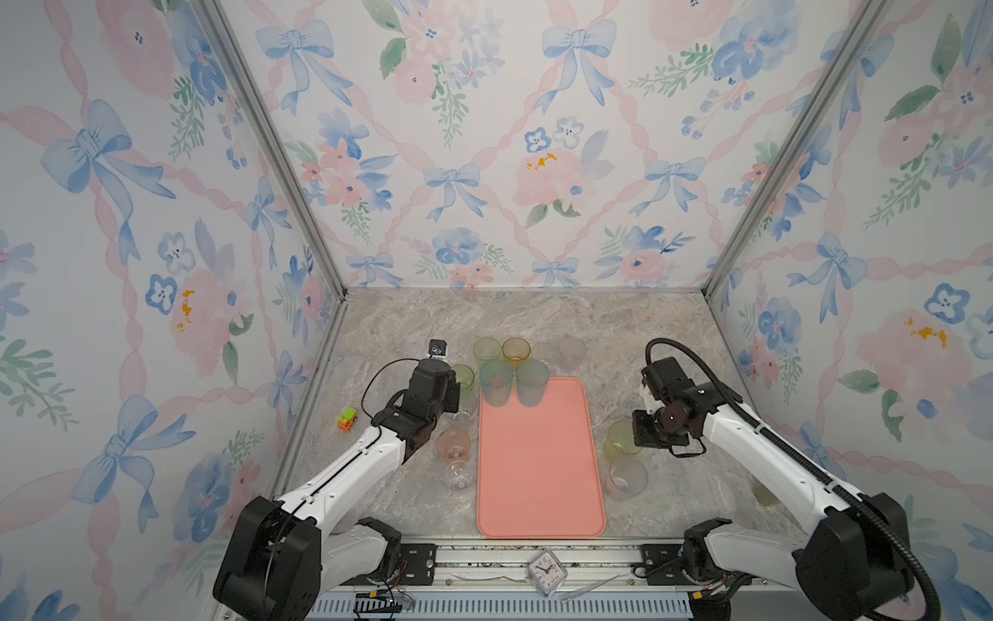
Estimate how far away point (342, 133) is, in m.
0.907
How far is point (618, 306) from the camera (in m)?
1.215
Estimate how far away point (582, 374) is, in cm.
105.3
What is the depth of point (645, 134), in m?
0.918
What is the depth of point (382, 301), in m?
1.222
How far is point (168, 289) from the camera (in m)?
0.613
